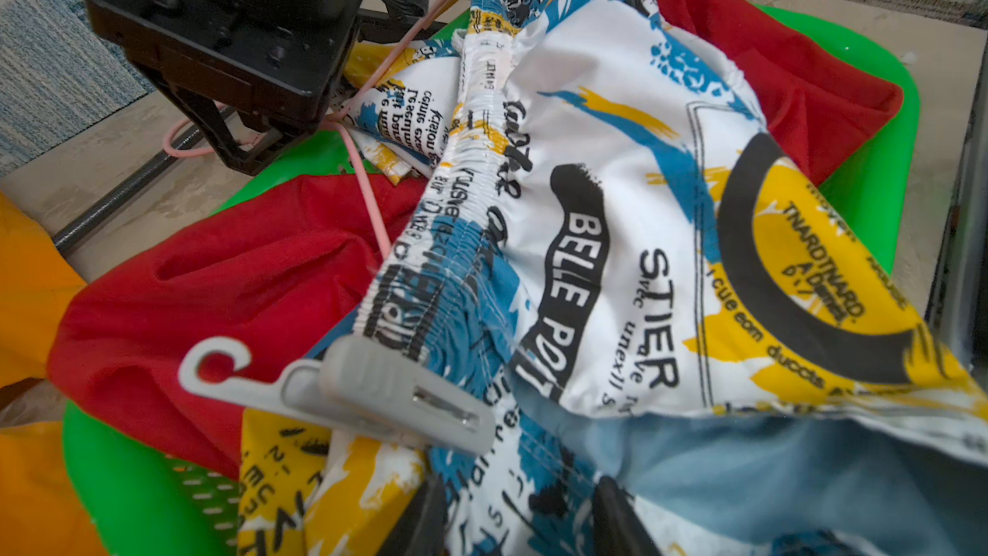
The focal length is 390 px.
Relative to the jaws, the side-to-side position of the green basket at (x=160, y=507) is 12cm left.
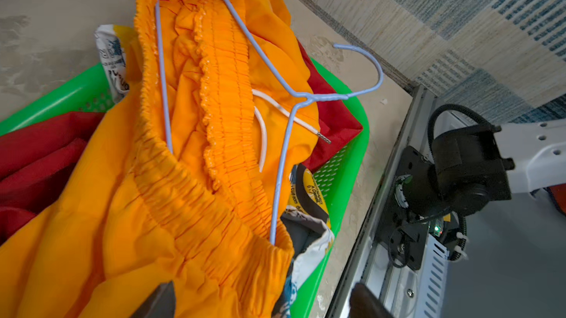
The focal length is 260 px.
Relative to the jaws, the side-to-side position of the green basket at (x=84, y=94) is 16cm left.
